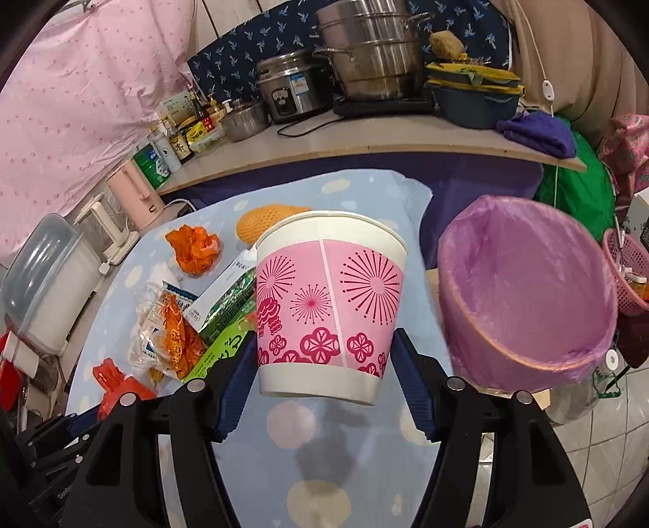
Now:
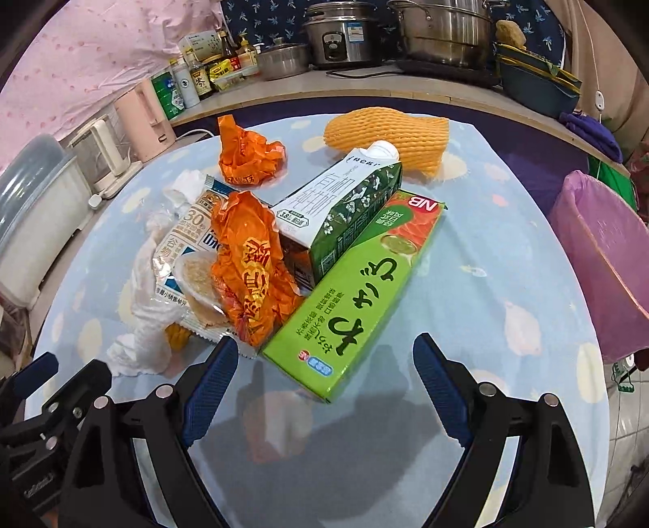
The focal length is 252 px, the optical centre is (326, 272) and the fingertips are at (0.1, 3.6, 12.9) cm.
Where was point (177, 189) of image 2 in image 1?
[152, 281]
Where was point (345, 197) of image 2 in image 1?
[219, 299]
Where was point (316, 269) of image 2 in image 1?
[207, 341]
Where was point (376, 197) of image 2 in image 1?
[243, 293]
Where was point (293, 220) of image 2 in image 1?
[194, 316]
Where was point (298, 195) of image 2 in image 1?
[202, 296]
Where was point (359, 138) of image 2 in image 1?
[250, 238]
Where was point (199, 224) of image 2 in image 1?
[160, 314]
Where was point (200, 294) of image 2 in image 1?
[163, 353]
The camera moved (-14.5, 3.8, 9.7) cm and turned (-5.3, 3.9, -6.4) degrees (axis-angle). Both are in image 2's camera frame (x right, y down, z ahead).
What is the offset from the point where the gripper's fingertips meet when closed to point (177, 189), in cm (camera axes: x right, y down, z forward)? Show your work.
In image 1: (152, 281)
Lens distortion: too large to triangulate
Depth ≈ 22.1 cm
Right of the camera ≈ -15.7 cm
Down from the camera ≈ -8.8 cm
From the fingertips = (right, down, depth) − fingertips = (-15.7, -8.8, 22.1) − (0.1, 3.6, 12.9) = (-15.8, -12.4, 9.2) cm
Between the fingers? no
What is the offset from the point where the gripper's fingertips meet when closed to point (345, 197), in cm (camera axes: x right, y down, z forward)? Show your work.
In image 1: (219, 299)
Lens distortion: too large to triangulate
Depth ≈ 15.0 cm
Right of the camera ≈ 1.2 cm
Down from the camera ≈ -4.6 cm
From the fingertips = (right, down, depth) − fingertips = (1.2, -4.6, 15.0) − (0.1, 3.6, 12.9) = (1.1, -8.2, 2.1) cm
Between the fingers? no
